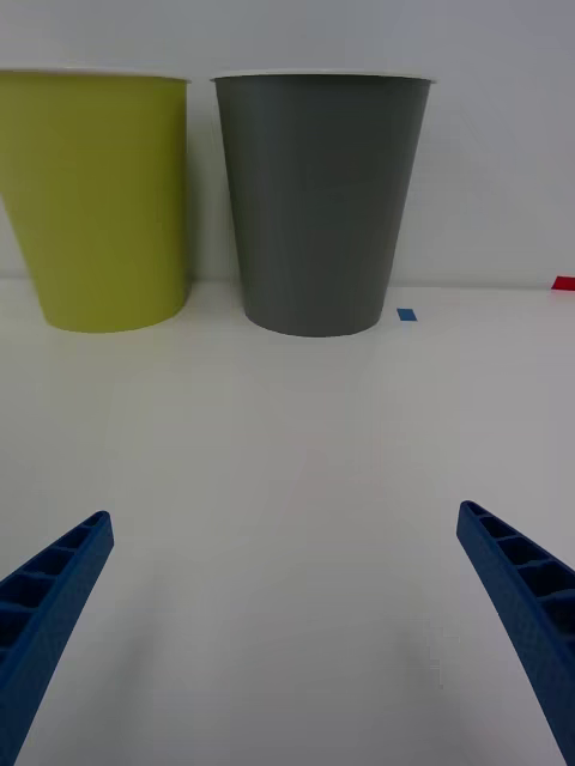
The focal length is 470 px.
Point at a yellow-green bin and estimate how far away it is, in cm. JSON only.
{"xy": [95, 193], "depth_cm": 41.1}
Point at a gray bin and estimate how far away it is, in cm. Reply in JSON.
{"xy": [318, 193], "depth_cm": 40.1}
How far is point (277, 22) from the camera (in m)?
0.48
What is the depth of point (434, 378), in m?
0.41
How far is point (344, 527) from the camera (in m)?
0.26
